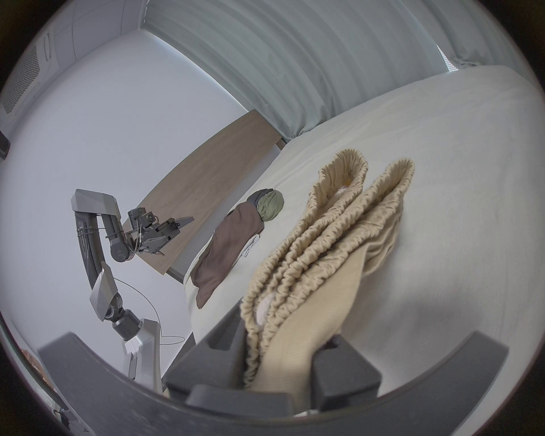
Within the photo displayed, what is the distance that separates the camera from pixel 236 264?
449mm

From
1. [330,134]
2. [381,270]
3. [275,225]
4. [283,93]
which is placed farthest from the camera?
[283,93]

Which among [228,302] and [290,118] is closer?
[228,302]

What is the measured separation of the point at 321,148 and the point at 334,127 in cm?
27.0

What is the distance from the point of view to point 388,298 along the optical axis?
0.131m

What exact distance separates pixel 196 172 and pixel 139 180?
15.76 inches

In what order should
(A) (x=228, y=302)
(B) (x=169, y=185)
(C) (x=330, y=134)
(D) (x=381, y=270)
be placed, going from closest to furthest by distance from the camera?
(D) (x=381, y=270) < (A) (x=228, y=302) < (C) (x=330, y=134) < (B) (x=169, y=185)

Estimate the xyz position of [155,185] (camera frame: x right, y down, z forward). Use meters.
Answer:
(-0.777, -0.221, 0.814)

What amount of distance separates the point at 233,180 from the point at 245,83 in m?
0.920

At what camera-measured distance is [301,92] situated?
0.905 metres

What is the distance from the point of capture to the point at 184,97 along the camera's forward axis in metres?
0.920

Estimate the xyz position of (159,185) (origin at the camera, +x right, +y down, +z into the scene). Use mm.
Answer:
(-717, -209, 785)

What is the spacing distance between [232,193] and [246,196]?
202 mm

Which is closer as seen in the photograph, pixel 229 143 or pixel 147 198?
pixel 147 198

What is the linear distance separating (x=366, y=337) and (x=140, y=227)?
1.604 ft

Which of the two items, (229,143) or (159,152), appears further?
(229,143)

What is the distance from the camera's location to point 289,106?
1.049 metres

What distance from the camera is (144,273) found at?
0.700m

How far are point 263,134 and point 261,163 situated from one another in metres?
0.299

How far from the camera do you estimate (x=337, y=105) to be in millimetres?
871

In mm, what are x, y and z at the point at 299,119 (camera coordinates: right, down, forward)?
(238, -846, 1108)

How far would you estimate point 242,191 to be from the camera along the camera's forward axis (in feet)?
3.600

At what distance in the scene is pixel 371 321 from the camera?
12.8 cm
